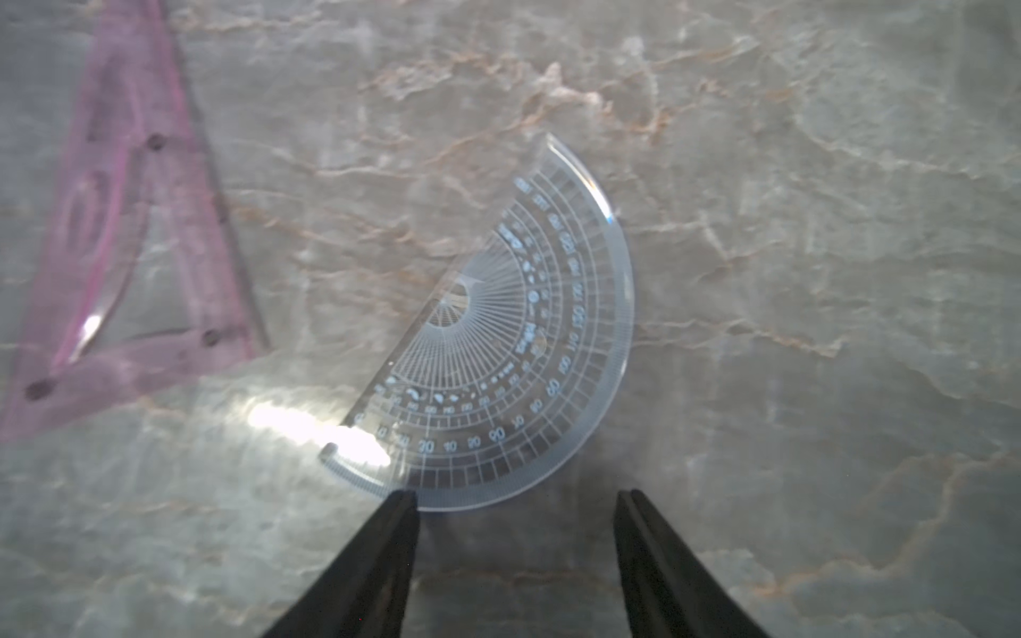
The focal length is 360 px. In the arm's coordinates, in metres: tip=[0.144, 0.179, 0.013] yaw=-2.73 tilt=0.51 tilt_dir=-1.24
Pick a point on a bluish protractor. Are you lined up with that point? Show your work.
Bluish protractor: pixel (525, 359)
Where the gripper would land: (513, 507)
Gap right in the image ≈ 0.003 m
Gap up in the image ≈ 0.038 m
Image right, in the arm's axes = (cos(yaw), sin(yaw)) = (cos(-2.73), sin(-2.73)) = (-0.916, -0.400)
Image up, in the arm's axes = (-sin(yaw), cos(yaw)) = (0.400, -0.916)
Move = gap right × image right + gap up × image up = 0.003 × (-0.916, -0.400) + 0.038 × (0.400, -0.916) = (0.012, -0.036) m
Goal = tip + move = (0.144, 0.179) + (0.012, -0.036) = (0.156, 0.143) m
Distance to move = √(0.012² + (-0.036)²) = 0.038 m
Lined up (within 0.02 m)? 0.038 ≥ 0.02, so no
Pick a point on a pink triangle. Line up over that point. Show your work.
Pink triangle: pixel (190, 221)
Where the gripper would land: (513, 507)
Gap right in the image ≈ -0.087 m
Gap up in the image ≈ 0.072 m
Image right, in the arm's axes = (cos(yaw), sin(yaw)) = (cos(-2.73), sin(-2.73)) = (-0.916, -0.400)
Image up, in the arm's axes = (-sin(yaw), cos(yaw)) = (0.400, -0.916)
Move = gap right × image right + gap up × image up = -0.087 × (-0.916, -0.400) + 0.072 × (0.400, -0.916) = (0.108, -0.031) m
Goal = tip + move = (0.144, 0.179) + (0.108, -0.031) = (0.252, 0.148) m
Distance to move = √(0.108² + (-0.031)²) = 0.112 m
Already lined up (within 0.02 m)? 0.112 ≥ 0.02, so no
